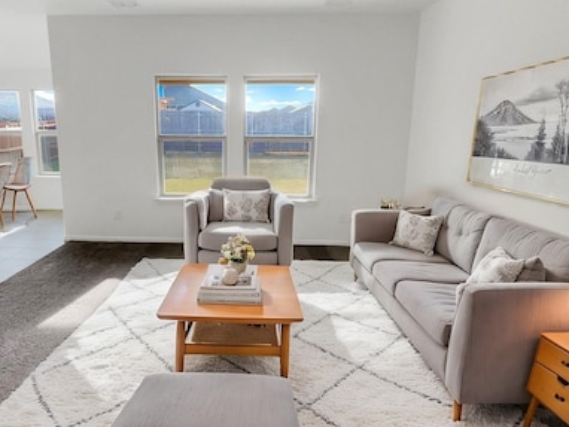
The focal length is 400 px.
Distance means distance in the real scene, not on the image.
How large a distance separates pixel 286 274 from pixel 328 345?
1.82 feet

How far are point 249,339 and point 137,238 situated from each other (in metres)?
3.06

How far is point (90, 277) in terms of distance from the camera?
145 inches

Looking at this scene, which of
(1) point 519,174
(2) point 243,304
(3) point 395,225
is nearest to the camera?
(2) point 243,304

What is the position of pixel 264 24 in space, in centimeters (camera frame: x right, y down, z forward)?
(-25, -216, 448)

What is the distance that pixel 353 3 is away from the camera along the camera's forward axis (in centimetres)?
409

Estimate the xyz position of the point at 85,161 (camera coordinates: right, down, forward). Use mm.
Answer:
(-2471, -649, 4655)

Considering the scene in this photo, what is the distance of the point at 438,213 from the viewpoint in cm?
365

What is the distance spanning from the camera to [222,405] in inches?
59.2

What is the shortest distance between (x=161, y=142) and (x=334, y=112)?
6.96 feet

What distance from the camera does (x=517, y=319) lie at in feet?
6.62

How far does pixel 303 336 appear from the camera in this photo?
2.83 m

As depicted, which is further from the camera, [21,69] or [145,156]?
[21,69]

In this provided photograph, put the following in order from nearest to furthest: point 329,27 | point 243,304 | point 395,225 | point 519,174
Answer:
point 243,304 → point 519,174 → point 395,225 → point 329,27

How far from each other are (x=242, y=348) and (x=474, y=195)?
7.80ft

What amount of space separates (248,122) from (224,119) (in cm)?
29

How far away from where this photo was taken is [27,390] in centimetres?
207

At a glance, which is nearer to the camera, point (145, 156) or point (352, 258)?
point (352, 258)

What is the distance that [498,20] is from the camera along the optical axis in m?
3.18

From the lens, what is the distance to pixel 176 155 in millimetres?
4857

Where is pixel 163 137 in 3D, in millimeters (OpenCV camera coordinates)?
(-1519, -944, 4751)

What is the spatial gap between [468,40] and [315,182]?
6.99 feet

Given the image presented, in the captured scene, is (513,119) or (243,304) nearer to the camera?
(243,304)
